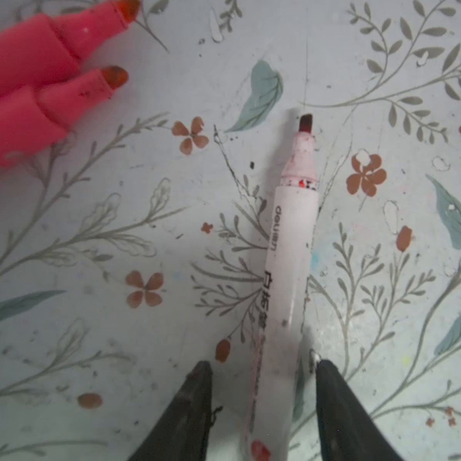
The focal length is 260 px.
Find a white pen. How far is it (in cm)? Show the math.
Position in the image: (295, 196)
Opposite edges: (263, 285), (306, 290)
Size in pixels = sqrt((306 - 263)^2 + (290 - 285)^2) = 43 px
Actual size ≈ 1.5 cm
Distance from the camera = focal length * actual size / size in pixels = 260 * 1.5 / 43 = 9.1 cm
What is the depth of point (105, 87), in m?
0.081
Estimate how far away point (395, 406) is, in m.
0.109
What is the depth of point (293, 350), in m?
0.086
